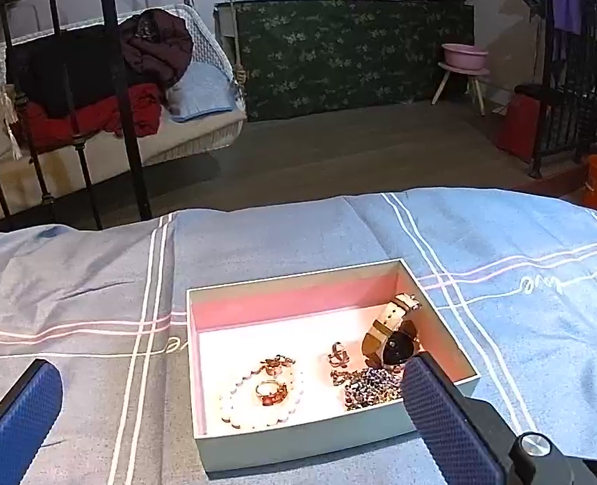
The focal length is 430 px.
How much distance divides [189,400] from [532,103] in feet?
7.005

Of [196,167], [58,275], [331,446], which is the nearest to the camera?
[331,446]

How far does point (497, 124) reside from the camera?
8.216 feet

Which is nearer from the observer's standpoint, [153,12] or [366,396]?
[366,396]

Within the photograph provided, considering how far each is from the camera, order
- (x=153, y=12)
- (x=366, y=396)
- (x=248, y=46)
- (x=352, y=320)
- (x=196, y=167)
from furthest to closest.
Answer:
(x=248, y=46)
(x=196, y=167)
(x=153, y=12)
(x=352, y=320)
(x=366, y=396)

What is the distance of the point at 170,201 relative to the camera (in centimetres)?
168.9

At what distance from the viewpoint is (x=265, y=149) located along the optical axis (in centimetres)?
215.0

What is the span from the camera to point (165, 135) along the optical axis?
1423mm

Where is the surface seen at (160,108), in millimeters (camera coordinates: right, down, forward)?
(-512, -512, 1497)

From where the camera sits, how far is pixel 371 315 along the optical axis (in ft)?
1.317

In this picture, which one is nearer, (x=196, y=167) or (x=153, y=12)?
(x=153, y=12)

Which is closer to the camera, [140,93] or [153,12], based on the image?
[140,93]

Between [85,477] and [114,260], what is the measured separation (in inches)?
11.01

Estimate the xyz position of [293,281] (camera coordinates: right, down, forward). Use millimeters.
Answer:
(-4, 35, 377)

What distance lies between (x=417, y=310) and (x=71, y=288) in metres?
0.374

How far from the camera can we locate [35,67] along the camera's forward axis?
134.6 centimetres

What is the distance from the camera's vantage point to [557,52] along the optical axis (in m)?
1.547

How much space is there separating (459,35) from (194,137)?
2423 mm

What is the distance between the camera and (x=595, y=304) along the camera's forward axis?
39.3 cm

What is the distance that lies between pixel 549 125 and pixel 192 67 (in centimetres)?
169.6

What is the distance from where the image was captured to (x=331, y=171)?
190.3 centimetres

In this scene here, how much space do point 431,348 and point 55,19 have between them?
36.62 inches

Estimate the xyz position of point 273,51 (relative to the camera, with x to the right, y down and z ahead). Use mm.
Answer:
(-121, -1132, 2351)
